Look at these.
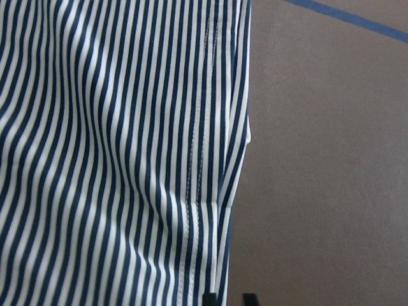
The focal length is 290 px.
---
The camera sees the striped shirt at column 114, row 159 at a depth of 17.2 cm.
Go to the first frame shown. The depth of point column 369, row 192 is 20.7 cm.
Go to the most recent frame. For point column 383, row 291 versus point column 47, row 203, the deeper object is point column 383, row 291.
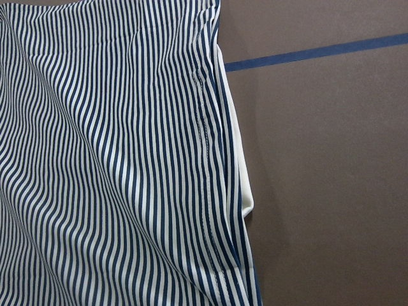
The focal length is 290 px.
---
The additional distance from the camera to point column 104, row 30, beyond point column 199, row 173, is 10.8 cm.
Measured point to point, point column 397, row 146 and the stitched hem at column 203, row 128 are 15.1 cm apart.
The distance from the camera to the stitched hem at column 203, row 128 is 26.1 cm.
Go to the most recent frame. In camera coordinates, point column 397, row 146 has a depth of 21.6 cm.
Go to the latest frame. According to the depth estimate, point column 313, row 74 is 25.5 cm from the camera.
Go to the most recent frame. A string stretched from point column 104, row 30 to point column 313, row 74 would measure 25.0 cm.
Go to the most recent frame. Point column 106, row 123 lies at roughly 30.4 cm from the camera.
